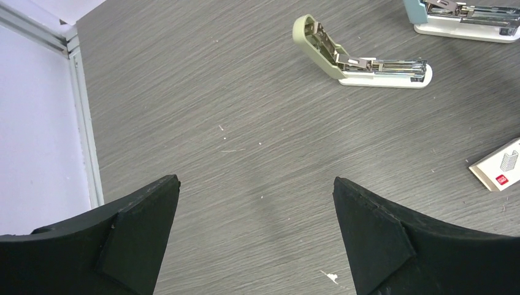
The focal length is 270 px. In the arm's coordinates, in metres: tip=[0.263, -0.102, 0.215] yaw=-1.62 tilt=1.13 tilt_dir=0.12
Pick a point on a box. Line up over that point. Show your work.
Box: pixel (497, 169)
Spot straight below the gripper: (309, 196)
Gap right in the picture ≈ 0.190 m
Gap up in the picture ≈ 0.022 m
Picture right, in the arm's axes = (cos(yaw), sin(yaw)) = (cos(-1.62), sin(-1.62)) = (-0.049, -0.999)
Picture up, in the arm's axes = (-sin(yaw), cos(yaw)) = (0.999, -0.049)
Move = gap right × picture right + gap up × picture up = 0.190 × (-0.049, -0.999) + 0.022 × (0.999, -0.049) = (0.013, -0.191) m
New position = tip + move = (0.263, -0.102) + (0.013, -0.191) = (0.276, -0.293) m
Length of the move = √(0.013² + (-0.191)²) = 0.191 m
Already lined up (within 0.02 m)? 0.191 ≥ 0.02, so no
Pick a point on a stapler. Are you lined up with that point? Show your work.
Stapler: pixel (369, 72)
Spot straight below the gripper: (309, 196)
Gap right in the picture ≈ 0.081 m
Gap up in the picture ≈ 0.141 m
Picture right, in the arm's axes = (cos(yaw), sin(yaw)) = (cos(-1.62), sin(-1.62)) = (-0.049, -0.999)
Picture up, in the arm's axes = (-sin(yaw), cos(yaw)) = (0.999, -0.049)
Move = gap right × picture right + gap up × picture up = 0.081 × (-0.049, -0.999) + 0.141 × (0.999, -0.049) = (0.137, -0.088) m
New position = tip + move = (0.263, -0.102) + (0.137, -0.088) = (0.400, -0.190) m
Length of the move = √(0.137² + (-0.088)²) = 0.163 m
Lined up (within 0.02 m)? 0.163 ≥ 0.02, so no
